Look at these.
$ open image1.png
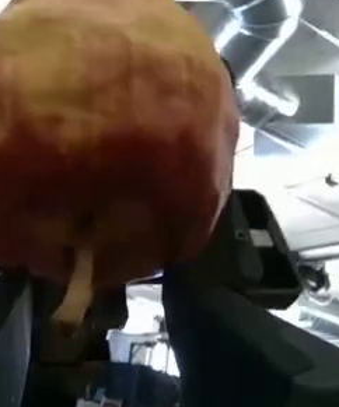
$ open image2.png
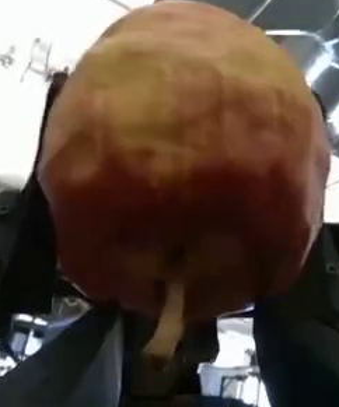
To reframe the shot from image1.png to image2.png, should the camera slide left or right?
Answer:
left
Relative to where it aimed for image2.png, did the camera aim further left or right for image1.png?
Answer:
right
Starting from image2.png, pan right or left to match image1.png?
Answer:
right
